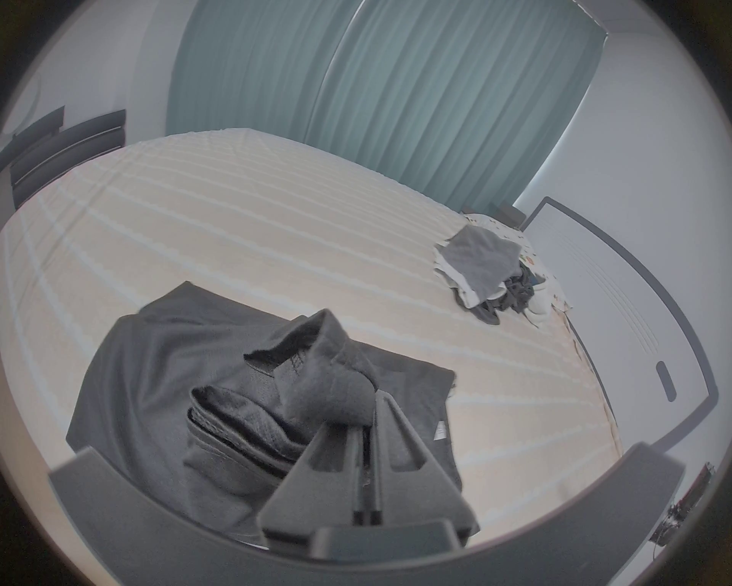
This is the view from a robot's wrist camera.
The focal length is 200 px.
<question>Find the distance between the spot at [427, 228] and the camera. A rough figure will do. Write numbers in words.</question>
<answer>sixty-three centimetres</answer>
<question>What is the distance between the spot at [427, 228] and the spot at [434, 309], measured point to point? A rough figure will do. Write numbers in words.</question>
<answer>forty centimetres</answer>
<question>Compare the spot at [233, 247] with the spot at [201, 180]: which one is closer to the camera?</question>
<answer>the spot at [233, 247]</answer>
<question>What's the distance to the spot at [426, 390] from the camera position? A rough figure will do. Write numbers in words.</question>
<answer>twenty-one centimetres</answer>
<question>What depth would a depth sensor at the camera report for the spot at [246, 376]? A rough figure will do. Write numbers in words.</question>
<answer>fourteen centimetres</answer>
